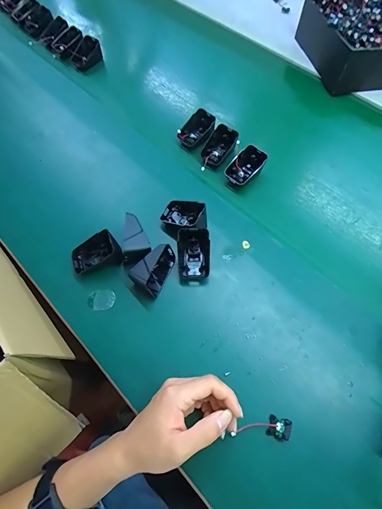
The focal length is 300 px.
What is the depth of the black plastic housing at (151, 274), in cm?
41.7
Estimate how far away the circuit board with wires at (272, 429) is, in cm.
34.2
